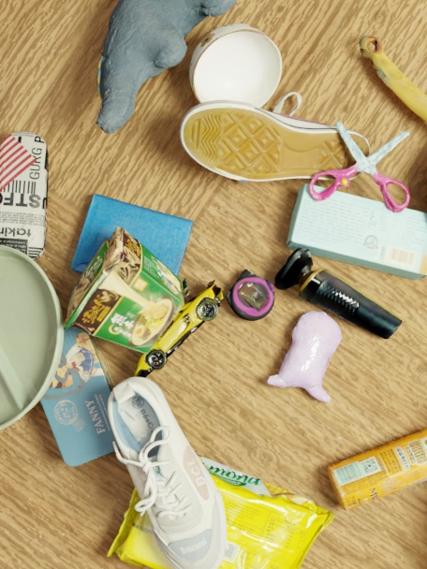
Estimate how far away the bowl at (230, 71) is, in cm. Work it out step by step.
Edges: (189, 65), (282, 65)
Actual span ≈ 11.4 cm
Span in the image = 282 - 189 = 93 px
Focal length ≈ 860 px
Distance = focal length · actual span / span in the image = 860 · 11.4 / 93 = 105.4 cm
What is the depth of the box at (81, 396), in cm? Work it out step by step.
Edges: (64, 329), (111, 453)
Actual span ≈ 16.2 cm
Span in the image = √((111 - 64)² + (453 - 329)²) = 133 px
Distance = focal length · actual span / span in the image = 860 · 16.2 / 133 = 104.8 cm
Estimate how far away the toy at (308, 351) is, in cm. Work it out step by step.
Edges: (323, 311), (299, 388)
Actual span ≈ 9.8 cm
Span in the image = √((323 - 299)² + (388 - 311)²) = 81 px
Distance = focal length · actual span / span in the image = 860 · 9.8 / 81 = 104.0 cm
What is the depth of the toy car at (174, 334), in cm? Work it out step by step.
Edges: (134, 374), (222, 289)
Actual span ≈ 14.9 cm
Span in the image = √((222 - 134)² + (374 - 289)²) = 122 px
Distance = focal length · actual span / span in the image = 860 · 14.9 / 122 = 105.0 cm
